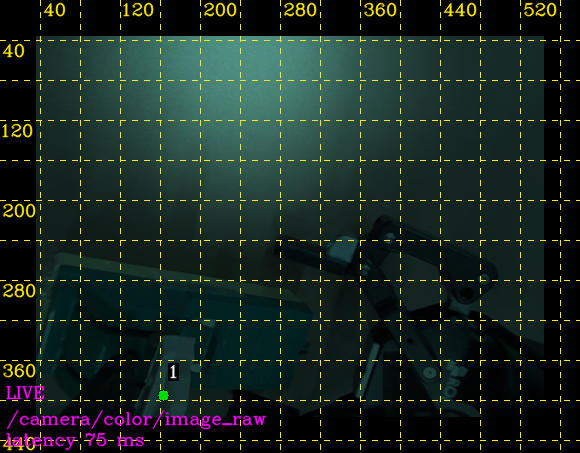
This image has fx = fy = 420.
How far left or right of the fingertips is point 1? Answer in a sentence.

Taken left-right from the claw, point 1 is located 3.0 cm to the left.

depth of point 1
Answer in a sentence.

The depth of point 1 is 13.8 cm.

